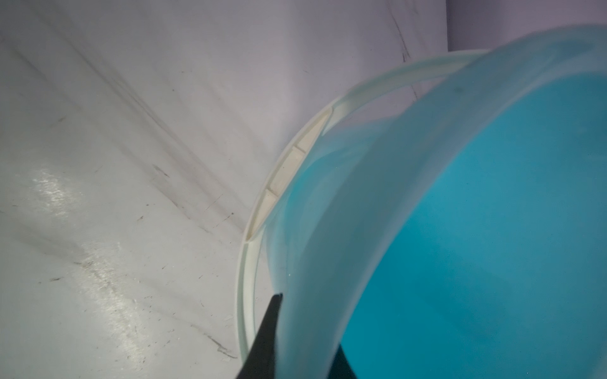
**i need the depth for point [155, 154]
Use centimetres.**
20.4

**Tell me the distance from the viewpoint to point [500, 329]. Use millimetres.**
162

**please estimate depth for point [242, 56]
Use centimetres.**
21.8

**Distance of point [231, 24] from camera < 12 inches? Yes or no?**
Yes.

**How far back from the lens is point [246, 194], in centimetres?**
24.3

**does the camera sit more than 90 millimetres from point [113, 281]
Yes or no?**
Yes.

